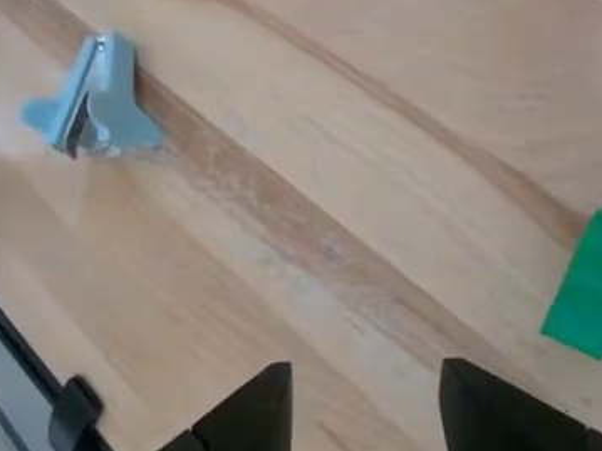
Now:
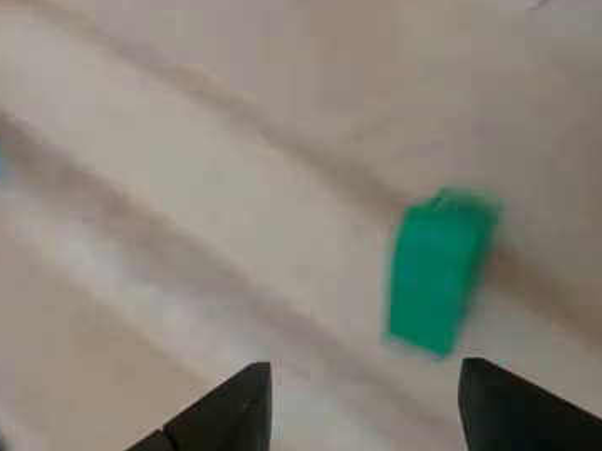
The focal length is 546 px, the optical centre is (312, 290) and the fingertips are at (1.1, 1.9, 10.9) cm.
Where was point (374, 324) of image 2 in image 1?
[520, 323]
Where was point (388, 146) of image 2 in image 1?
[562, 160]
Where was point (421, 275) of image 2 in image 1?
[597, 279]
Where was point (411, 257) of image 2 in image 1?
[589, 261]
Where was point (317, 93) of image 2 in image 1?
[498, 105]
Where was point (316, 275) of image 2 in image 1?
[467, 273]
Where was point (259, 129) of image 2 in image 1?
[432, 133]
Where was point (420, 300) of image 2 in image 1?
[587, 303]
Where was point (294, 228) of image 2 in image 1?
[452, 228]
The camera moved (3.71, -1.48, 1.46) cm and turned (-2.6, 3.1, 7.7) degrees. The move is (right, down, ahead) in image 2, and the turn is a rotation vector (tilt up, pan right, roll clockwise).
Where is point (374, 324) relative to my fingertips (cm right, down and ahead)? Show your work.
In image 1: (520, 323)
Lens distortion: small
With the camera's turn undone = (520, 323) rotated by (2.6, -3.1, -7.7) degrees = (488, 272)
Shift in x = 488 - 374 = 114 px
Pixels from centre = 488 - 312 = 176 px
Depth = (focal length * move right - pixels from centre * move ahead) / shift = (546 * 3.71 - 176 * 1.46) / 114 = (2025.66 - 256.96) / 114 = 1768.7 / 114 = 15.5 cm
Right of the camera = (x - centre x) * depth / focal length = (374 - 312) * 15.5 / 546 = 1.8 cm
Down from the camera = (y - centre y) * depth / focal length = (324 - 290) * 15.5 / 546 = 1.0 cm
From the fingertips = (right, down, depth) - fingertips = (1.8, 1.0, 15.5) - (1.1, 1.9, 10.9) = (0.7, -0.9, 4.6) cm
Between the fingers? no
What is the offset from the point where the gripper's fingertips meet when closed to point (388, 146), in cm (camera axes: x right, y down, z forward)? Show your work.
In image 1: (562, 160)
Lens distortion: small
With the camera's turn undone = (562, 160) rotated by (2.6, -3.1, -7.7) degrees = (509, 107)
Shift in x = 509 - 388 = 121 px
Pixels from centre = 509 - 312 = 197 px
Depth = (focal length * move right - pixels from centre * move ahead) / shift = (546 * 3.71 - 197 * 1.46) / 121 = (2025.66 - 287.62) / 121 = 1738.04 / 121 = 14.4 cm
Right of the camera = (x - centre x) * depth / focal length = (388 - 312) * 14.4 / 546 = 2.0 cm
Down from the camera = (y - centre y) * depth / focal length = (146 - 290) * 14.4 / 546 = -3.8 cm
From the fingertips = (right, down, depth) - fingertips = (2.0, -3.8, 14.4) - (1.1, 1.9, 10.9) = (0.9, -5.7, 3.5) cm
Between the fingers? no
